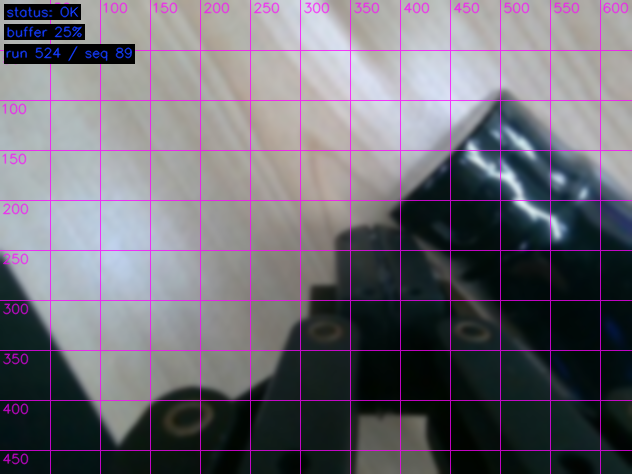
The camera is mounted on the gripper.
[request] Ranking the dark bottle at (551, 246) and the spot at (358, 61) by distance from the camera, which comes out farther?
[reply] The spot at (358, 61).
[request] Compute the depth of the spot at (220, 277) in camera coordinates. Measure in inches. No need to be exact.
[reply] 5 inches.
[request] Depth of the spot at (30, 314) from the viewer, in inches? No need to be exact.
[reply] 5 inches.
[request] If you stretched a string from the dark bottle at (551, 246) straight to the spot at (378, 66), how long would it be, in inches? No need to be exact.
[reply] 3 inches.
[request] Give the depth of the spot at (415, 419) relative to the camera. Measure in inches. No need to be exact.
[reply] 5 inches.
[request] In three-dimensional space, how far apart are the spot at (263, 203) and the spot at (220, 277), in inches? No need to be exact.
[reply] 1 inch.
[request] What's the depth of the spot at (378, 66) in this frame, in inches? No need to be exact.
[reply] 5 inches.
